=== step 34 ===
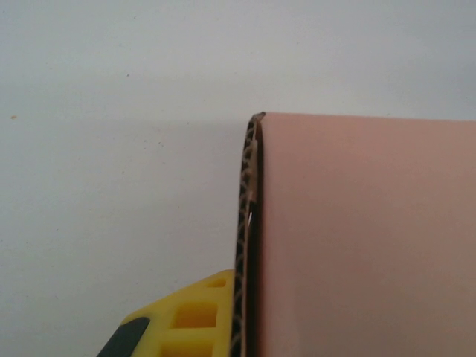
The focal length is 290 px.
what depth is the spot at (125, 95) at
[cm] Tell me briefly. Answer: Roughly 22.3 centimetres.
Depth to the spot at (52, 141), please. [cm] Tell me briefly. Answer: 19.3 centimetres or so.
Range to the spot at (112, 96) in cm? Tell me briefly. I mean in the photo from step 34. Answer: 22.1 centimetres, roughly.
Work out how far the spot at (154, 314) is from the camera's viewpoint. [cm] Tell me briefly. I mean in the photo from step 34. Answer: It's 6.5 centimetres away.
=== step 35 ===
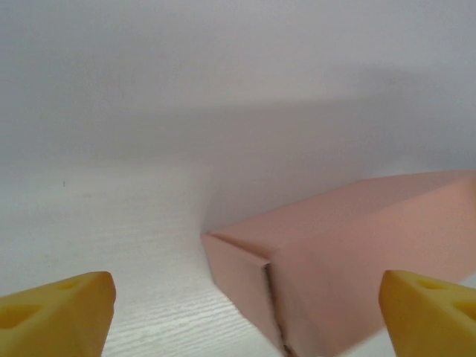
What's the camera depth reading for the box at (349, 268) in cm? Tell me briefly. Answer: Close to 11.6 centimetres.
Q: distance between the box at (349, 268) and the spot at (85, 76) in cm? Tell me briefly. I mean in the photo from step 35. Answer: About 17.5 centimetres apart.
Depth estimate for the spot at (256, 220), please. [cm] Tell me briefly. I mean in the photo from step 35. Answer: Its depth is about 18.8 centimetres.
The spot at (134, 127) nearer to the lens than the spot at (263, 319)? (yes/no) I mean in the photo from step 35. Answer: no
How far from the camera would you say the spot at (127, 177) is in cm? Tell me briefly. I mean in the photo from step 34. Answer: Its depth is about 19.1 centimetres.
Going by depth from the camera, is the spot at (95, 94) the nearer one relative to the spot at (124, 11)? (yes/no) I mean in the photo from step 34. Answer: yes
